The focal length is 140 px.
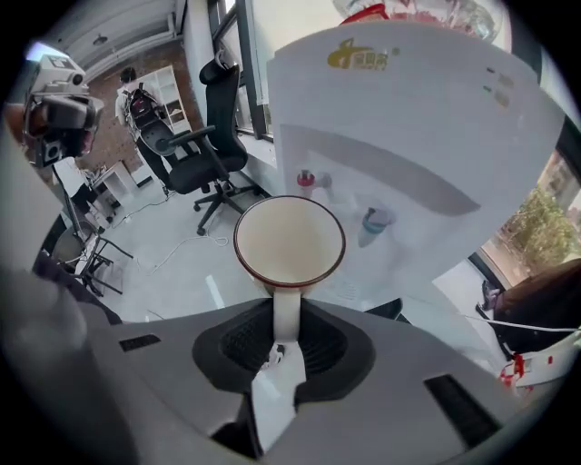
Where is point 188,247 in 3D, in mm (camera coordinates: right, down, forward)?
(-818, 141, 961)

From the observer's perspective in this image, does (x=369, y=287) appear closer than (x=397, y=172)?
No

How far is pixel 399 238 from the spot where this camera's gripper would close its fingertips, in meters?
0.143

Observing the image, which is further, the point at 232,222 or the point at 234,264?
the point at 232,222

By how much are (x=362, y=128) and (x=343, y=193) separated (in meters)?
0.098

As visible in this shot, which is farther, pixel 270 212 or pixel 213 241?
pixel 213 241

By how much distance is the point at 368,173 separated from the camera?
13.5 cm

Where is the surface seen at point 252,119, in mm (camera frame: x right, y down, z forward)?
(-386, -1172, 1192)

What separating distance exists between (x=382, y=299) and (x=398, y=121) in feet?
0.829

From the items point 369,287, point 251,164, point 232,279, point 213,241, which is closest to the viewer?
point 369,287

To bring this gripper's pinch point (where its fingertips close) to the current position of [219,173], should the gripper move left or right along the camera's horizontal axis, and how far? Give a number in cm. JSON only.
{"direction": "left", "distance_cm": 42.0}

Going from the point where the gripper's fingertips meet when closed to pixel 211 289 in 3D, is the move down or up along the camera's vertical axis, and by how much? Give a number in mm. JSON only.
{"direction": "down", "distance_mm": 323}

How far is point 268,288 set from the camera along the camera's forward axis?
91mm

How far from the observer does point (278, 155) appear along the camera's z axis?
0.226m

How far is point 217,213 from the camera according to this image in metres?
1.163

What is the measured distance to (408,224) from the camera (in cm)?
11.7

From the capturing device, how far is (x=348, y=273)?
0.840ft

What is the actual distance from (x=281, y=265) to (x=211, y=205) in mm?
1157

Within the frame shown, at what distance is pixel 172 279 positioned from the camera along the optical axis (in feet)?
2.619

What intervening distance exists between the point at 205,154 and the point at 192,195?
100.6cm

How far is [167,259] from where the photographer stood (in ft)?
2.940

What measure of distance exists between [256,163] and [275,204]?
1095 mm

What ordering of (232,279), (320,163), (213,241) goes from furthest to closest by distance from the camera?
(213,241) > (232,279) > (320,163)

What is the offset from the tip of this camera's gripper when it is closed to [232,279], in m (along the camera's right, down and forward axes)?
(-0.349, 0.257, 0.696)

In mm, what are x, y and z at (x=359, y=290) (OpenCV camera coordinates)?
(143, 122, 246)

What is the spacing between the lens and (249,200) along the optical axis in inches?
49.29

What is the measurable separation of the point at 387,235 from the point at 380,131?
0.377 feet
